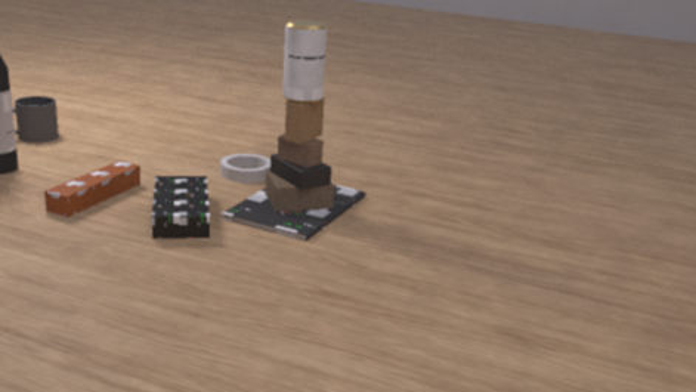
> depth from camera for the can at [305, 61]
Roughly 1.27 m
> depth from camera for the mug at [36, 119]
Roughly 1.60 m
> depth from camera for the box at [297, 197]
Roughly 1.35 m
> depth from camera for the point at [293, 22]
Roughly 1.28 m
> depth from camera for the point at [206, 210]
Roughly 1.26 m
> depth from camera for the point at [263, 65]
Roughly 2.44 m
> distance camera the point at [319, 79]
Roughly 1.30 m
